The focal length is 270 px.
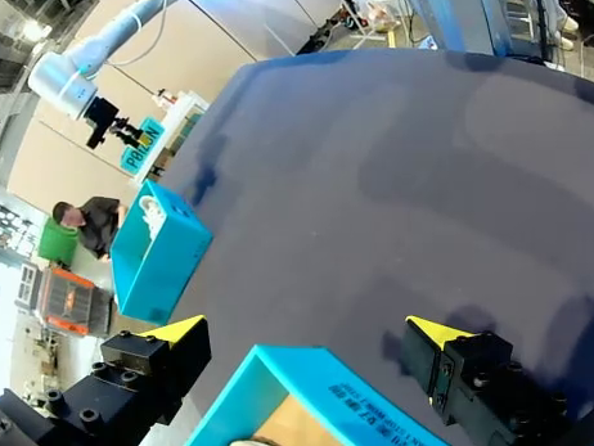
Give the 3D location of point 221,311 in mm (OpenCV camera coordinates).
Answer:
(-160, 187, 539)

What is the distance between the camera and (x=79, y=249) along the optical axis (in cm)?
403.8

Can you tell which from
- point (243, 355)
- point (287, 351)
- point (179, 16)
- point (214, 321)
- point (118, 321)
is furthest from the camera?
point (118, 321)

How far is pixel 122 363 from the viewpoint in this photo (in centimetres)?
6.3

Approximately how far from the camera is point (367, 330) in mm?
350

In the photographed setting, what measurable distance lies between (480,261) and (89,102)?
0.808m

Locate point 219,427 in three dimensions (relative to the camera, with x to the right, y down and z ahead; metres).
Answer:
(-0.113, 0.290, 0.294)

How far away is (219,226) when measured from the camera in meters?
0.664

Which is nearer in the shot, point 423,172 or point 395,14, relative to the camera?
point 423,172

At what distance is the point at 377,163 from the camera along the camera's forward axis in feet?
1.481

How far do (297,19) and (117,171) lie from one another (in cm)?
227.7

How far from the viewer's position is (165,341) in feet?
0.250

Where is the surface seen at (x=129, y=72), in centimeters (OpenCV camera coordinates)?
(-141.4, -123.9, 169.1)

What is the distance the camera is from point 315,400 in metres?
0.223

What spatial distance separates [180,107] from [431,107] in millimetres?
1846

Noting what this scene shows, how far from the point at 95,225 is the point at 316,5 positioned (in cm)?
293.7

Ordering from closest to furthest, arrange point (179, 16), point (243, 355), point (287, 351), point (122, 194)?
1. point (287, 351)
2. point (243, 355)
3. point (179, 16)
4. point (122, 194)

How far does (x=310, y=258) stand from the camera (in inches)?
18.07

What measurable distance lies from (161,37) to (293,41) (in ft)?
4.162

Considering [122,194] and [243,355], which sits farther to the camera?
[122,194]

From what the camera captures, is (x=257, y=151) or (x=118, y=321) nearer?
(x=257, y=151)

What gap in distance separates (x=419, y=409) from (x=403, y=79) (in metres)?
0.598

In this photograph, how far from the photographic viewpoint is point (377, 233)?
402mm
